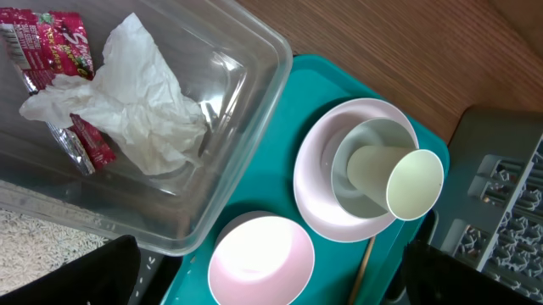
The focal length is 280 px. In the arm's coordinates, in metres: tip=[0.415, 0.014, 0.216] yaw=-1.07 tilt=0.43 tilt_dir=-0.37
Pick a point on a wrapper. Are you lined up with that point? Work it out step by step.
Wrapper: at (48, 34)
Where the gripper would land: (204, 149)
Offset right in the image ≈ -0.119 m
Offset up in the image ≈ 0.103 m
Image right, in the arm's axes = (cos(yaw), sin(yaw)) = (cos(-1.07), sin(-1.07)) = (0.480, -0.877)
Image up, in the arm's axes = (-sin(yaw), cos(yaw)) = (0.877, 0.480)
Move = offset right · image right + offset up · image up = -0.119 · (0.480, -0.877) + 0.103 · (0.877, 0.480) = (0.033, 0.154) m
Goal = tip + move = (0.415, 0.014) + (0.033, 0.154) = (0.448, 0.168) m
Length of the move = √(0.033² + 0.154²) = 0.157 m
Lined up (within 0.02 m)? 0.157 ≥ 0.02, so no
